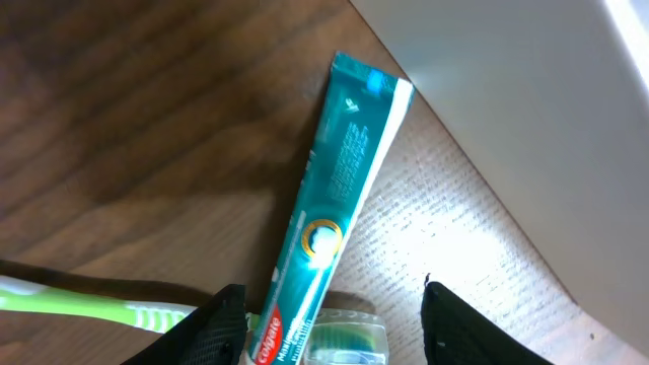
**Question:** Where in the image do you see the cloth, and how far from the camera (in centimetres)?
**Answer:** not in frame

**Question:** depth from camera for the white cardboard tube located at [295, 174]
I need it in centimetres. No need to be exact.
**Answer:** not in this picture

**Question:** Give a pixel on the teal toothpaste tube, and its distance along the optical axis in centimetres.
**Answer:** [345, 172], 12cm

